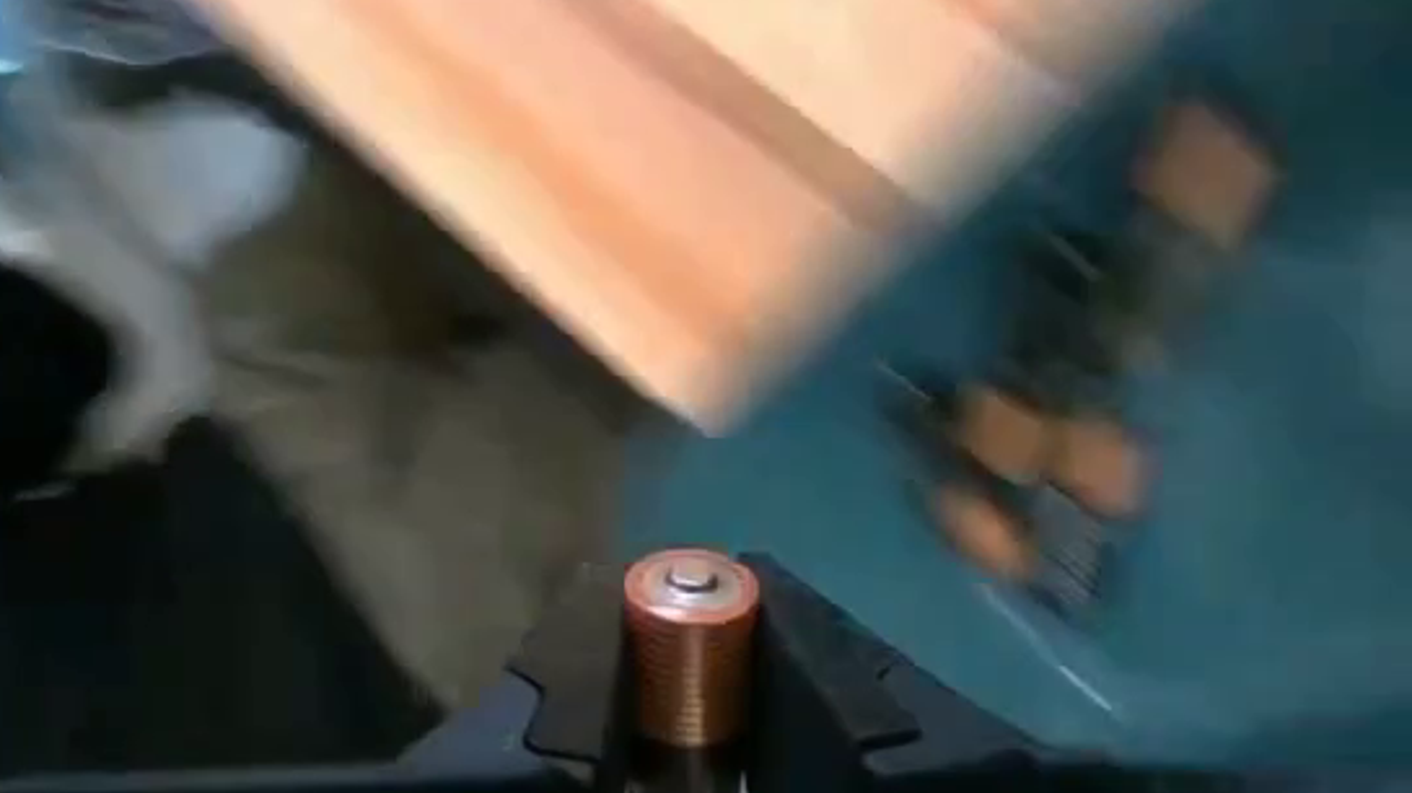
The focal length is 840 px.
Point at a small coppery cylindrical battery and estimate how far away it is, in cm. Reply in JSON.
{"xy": [690, 589], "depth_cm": 9.2}
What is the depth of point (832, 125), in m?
0.19
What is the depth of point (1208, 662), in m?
0.19
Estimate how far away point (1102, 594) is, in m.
0.20
